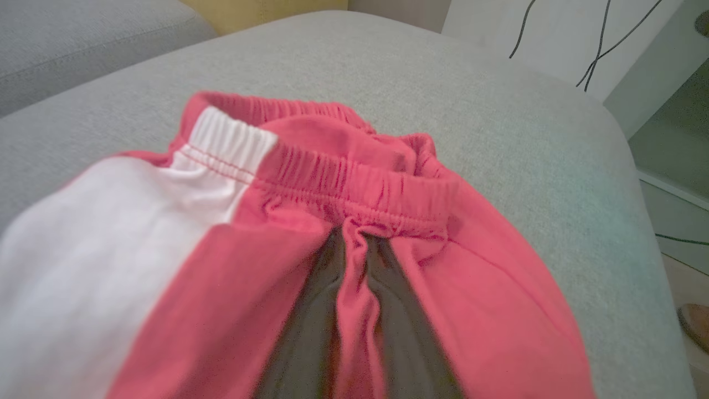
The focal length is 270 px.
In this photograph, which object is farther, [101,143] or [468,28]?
[468,28]

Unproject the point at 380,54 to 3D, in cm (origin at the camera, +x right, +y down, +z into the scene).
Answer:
(3.3, -20.0, 34.0)

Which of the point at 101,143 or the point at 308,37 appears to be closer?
the point at 101,143

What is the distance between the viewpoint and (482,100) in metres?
0.29

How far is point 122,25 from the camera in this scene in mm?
384

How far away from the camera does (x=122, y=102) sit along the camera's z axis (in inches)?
7.80

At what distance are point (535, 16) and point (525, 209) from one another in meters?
0.77

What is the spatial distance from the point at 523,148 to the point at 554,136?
63 mm

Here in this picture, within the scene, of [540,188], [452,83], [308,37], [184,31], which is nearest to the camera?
[540,188]

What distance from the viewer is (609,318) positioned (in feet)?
0.47

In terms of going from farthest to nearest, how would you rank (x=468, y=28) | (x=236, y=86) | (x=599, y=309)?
(x=468, y=28) > (x=236, y=86) > (x=599, y=309)

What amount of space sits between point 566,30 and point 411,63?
62.5cm

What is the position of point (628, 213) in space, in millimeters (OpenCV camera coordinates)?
(222, 2, 210)

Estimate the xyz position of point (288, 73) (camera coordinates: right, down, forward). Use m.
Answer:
(-0.065, -0.134, 0.262)

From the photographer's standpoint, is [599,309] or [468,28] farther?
[468,28]

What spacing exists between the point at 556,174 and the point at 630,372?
153 millimetres

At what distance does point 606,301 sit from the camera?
0.493 feet

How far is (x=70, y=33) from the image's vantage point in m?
0.34

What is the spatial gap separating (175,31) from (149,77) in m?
0.29

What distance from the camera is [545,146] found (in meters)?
0.25

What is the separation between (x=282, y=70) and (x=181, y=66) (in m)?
0.10

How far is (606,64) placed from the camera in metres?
0.64

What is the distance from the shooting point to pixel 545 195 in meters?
0.20
